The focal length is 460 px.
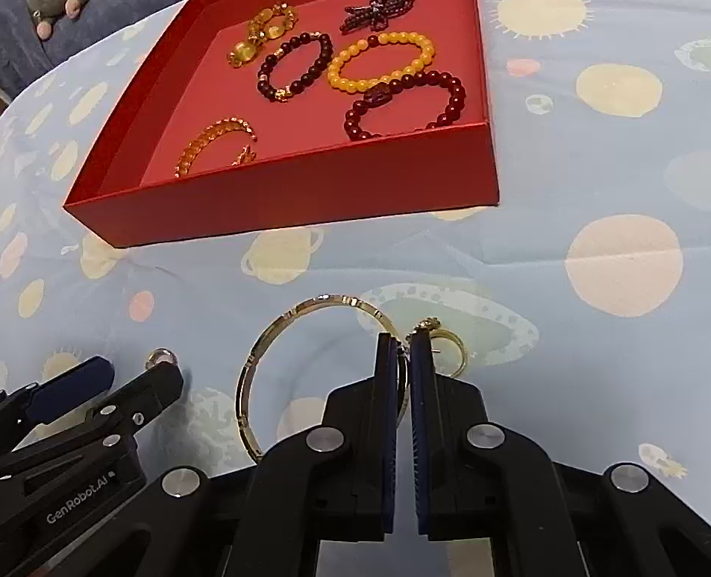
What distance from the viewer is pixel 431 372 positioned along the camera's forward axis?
0.345 feet

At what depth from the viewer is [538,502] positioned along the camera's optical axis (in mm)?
64

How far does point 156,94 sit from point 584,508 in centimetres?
35.7

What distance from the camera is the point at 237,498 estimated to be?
77 millimetres

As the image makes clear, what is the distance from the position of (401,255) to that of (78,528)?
0.556 ft

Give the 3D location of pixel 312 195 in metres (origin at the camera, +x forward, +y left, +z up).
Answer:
(0.201, 0.019, 0.041)

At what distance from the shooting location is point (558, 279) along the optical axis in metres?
0.17

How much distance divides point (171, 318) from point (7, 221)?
306mm

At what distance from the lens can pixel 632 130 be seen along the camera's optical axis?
0.604 feet

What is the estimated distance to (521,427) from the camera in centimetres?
15.3

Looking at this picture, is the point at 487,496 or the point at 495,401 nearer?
the point at 487,496

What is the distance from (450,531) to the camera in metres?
0.07

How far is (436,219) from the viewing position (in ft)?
0.66

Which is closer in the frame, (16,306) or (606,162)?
(606,162)

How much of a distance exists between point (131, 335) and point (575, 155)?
0.25m

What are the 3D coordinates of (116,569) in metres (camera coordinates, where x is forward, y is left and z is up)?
(0.057, 0.039, -0.046)

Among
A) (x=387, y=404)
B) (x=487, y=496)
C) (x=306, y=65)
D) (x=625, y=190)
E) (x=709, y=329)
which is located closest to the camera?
(x=487, y=496)

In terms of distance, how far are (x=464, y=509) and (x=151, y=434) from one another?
0.18 meters

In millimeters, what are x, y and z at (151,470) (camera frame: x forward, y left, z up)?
(197, 100, -90)

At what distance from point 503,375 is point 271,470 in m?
0.11

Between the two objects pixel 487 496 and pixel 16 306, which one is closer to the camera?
pixel 487 496

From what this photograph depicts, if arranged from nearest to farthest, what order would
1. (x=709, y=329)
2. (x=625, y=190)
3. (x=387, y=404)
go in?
(x=387, y=404)
(x=709, y=329)
(x=625, y=190)

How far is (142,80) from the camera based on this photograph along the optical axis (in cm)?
29.1
